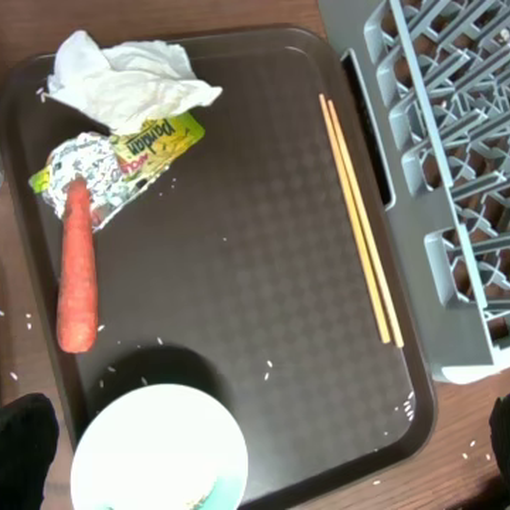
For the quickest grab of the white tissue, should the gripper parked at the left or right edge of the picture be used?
left
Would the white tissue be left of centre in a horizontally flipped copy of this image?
no
